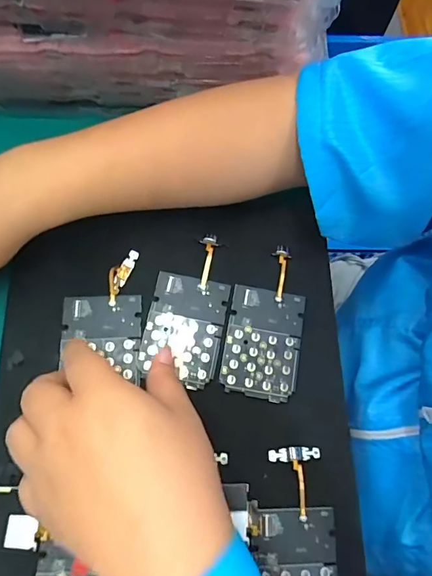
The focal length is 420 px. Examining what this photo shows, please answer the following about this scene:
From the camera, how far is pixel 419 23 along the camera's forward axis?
129.8 centimetres

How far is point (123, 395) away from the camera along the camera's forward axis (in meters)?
0.21

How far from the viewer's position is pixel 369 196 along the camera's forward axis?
0.849 ft

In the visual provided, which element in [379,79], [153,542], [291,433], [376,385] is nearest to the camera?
[153,542]

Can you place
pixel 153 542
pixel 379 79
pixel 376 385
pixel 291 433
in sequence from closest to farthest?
pixel 153 542, pixel 379 79, pixel 291 433, pixel 376 385

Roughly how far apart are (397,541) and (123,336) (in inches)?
10.69

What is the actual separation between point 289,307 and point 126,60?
232mm

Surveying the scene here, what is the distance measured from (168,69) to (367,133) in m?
0.17

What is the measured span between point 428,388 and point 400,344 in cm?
8.1

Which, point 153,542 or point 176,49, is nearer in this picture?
point 153,542

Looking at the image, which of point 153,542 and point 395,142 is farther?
point 395,142

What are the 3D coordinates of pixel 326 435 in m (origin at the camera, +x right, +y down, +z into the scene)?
(0.081, 0.107, 0.308)

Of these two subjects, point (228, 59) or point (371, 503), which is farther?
point (371, 503)

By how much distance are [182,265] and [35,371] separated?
13.0cm

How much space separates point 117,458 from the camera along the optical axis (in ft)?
0.64

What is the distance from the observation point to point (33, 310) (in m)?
0.32

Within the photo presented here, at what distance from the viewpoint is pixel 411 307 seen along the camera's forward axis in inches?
13.59

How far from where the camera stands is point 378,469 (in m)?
0.35

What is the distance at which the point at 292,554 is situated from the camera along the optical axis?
28.3 centimetres

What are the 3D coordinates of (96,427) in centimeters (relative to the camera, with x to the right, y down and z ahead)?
(-5.5, 6.5, 20.4)

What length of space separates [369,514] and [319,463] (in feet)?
0.35

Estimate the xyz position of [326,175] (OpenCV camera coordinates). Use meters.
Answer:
(0.073, -0.074, 0.266)

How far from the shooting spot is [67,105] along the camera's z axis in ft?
1.21
